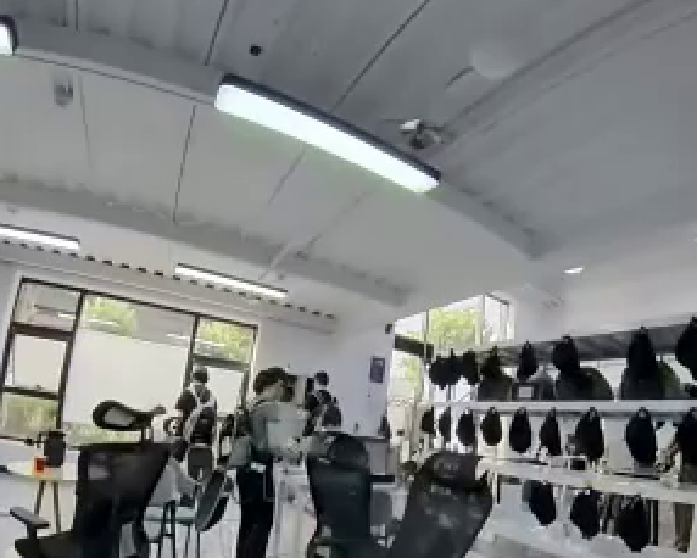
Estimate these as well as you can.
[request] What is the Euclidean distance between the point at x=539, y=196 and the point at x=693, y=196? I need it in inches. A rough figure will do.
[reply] That's roughly 40 inches.
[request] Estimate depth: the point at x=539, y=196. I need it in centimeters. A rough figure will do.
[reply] The camera is 242 centimeters from the point at x=539, y=196.
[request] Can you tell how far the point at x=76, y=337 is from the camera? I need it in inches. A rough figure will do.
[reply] That's 154 inches.
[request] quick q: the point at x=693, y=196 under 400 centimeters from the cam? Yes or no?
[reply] yes
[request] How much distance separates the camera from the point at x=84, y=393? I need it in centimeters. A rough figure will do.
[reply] Roughly 382 centimeters.
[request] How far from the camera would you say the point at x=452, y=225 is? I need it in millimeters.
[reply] 2957 millimeters.
